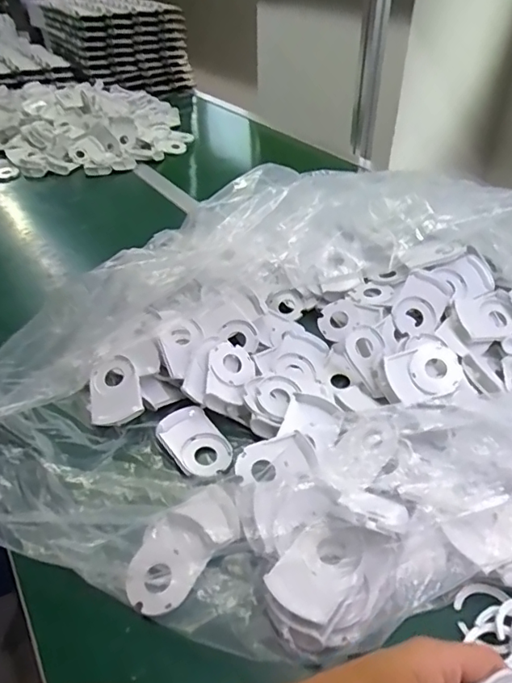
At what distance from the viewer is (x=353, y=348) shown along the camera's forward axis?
58.5cm

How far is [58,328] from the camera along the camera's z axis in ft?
1.829

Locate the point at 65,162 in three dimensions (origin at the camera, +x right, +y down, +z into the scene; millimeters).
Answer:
(-452, -423, 1202)

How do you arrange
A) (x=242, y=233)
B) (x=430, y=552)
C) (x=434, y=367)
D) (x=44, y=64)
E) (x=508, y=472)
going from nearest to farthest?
(x=430, y=552) → (x=508, y=472) → (x=434, y=367) → (x=242, y=233) → (x=44, y=64)

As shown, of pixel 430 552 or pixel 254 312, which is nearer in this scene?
pixel 430 552

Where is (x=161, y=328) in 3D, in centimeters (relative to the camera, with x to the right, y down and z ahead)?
(-11.1, -1.5, 59.4)

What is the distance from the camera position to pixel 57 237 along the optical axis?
108.6cm

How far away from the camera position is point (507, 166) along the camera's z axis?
5.850ft

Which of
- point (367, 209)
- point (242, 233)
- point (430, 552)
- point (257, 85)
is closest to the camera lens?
point (430, 552)

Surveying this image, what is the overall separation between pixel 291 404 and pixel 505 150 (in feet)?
5.480

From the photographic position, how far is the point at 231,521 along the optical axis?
443mm

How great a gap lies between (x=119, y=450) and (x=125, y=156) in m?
0.878

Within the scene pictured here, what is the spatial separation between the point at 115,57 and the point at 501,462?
1.719 m

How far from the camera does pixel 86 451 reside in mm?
520

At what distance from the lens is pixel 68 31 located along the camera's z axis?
1666 mm

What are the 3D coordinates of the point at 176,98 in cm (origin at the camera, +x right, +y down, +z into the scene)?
(-27.3, -83.5, 174.2)

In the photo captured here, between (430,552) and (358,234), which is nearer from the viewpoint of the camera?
(430,552)

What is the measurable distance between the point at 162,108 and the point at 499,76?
3.657ft

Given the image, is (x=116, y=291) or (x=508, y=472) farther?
(x=116, y=291)

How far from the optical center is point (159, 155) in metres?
1.263

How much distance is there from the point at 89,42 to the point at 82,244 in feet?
2.942

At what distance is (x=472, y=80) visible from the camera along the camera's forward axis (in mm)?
1572

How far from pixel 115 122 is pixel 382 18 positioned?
64.3 centimetres
